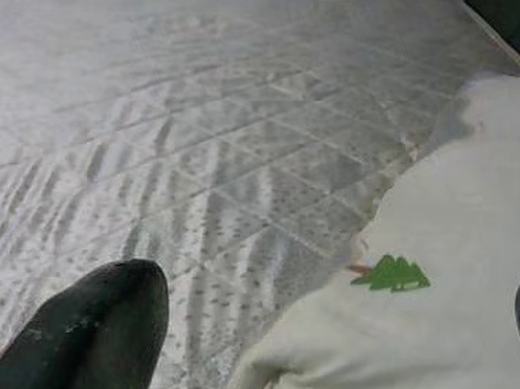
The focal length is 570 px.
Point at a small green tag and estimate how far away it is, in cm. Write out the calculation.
Pixel: (393, 275)
Endpoints: (364, 271), (426, 276)
Size in pixels = √((426 − 364)² + (276 − 271)²) = 62 px
True size ≈ 4.1 cm
Depth = focal length × true size ÷ size in pixels = 570 × 4.1 ÷ 62 = 37.7 cm
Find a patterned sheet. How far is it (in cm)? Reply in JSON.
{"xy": [62, 127], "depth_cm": 73.1}
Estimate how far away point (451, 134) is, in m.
0.527
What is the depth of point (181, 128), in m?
0.752
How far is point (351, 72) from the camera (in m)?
0.944
